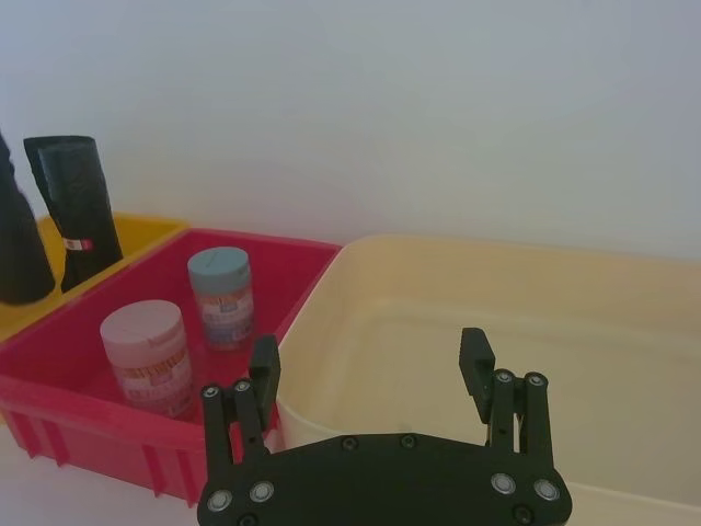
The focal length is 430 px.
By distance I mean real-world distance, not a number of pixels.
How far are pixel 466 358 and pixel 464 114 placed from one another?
25.6 cm

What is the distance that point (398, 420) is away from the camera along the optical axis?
31.9 cm

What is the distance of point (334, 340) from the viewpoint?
37.8 cm

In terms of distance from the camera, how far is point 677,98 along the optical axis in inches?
11.97

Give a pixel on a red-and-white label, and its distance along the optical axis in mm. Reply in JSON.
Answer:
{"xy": [78, 244], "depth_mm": 402}

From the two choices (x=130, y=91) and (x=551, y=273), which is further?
(x=130, y=91)

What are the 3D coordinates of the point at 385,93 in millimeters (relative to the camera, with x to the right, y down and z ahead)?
(28, -147, 372)

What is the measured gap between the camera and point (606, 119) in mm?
325

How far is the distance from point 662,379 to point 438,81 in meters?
0.300

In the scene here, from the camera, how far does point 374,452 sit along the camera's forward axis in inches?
4.40

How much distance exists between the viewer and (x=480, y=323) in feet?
1.357

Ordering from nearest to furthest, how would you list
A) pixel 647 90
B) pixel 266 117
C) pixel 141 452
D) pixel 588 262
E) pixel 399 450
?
pixel 399 450
pixel 141 452
pixel 647 90
pixel 588 262
pixel 266 117

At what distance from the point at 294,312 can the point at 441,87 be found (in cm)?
21.9

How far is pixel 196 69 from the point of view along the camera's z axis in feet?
1.370

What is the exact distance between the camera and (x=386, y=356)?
0.379 metres

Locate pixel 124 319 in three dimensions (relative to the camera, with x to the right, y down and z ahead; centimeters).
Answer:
(-15.0, 3.7, 28.0)

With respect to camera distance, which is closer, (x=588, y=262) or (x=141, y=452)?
(x=141, y=452)

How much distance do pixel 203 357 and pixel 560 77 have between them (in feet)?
1.200
